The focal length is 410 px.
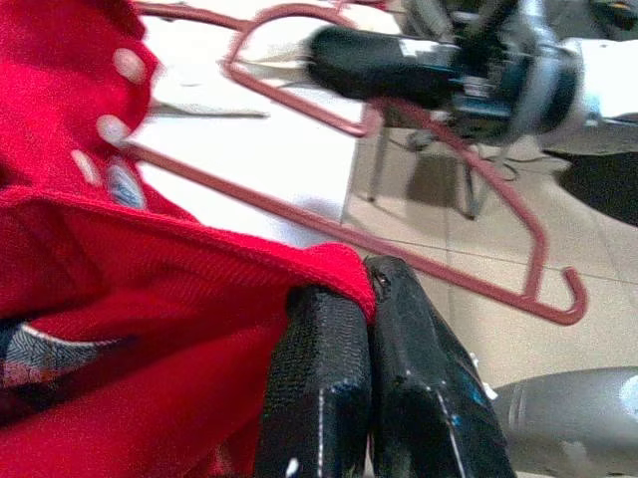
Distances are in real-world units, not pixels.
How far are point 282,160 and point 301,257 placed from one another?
0.328 meters

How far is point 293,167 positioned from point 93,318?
290mm

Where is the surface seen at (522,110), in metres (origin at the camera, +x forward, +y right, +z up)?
(0.224, 0.111, 0.072)

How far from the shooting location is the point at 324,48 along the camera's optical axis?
23.2 centimetres

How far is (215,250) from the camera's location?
7.9 centimetres

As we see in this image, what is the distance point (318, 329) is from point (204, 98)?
416 mm

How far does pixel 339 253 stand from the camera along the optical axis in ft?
0.270

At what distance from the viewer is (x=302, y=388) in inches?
2.28

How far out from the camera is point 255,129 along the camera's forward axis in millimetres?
423

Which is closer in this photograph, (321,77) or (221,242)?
(221,242)

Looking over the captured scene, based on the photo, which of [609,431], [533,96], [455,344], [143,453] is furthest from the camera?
[609,431]

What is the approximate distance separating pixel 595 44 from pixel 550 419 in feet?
1.112

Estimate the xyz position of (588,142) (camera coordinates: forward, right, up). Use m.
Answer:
(0.239, 0.157, 0.057)

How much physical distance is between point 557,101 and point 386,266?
20.0cm

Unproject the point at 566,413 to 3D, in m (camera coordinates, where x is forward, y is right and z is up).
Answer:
(0.383, 0.231, -0.165)

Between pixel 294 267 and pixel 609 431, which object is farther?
pixel 609 431

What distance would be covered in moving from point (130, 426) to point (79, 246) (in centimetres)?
4.9

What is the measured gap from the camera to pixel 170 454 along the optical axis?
0.107 meters

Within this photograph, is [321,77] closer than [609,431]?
Yes

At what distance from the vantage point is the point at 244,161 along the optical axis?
383mm

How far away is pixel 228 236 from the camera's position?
0.075 metres

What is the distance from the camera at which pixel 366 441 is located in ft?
0.201

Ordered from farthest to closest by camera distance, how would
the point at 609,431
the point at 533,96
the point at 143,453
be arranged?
the point at 609,431, the point at 533,96, the point at 143,453
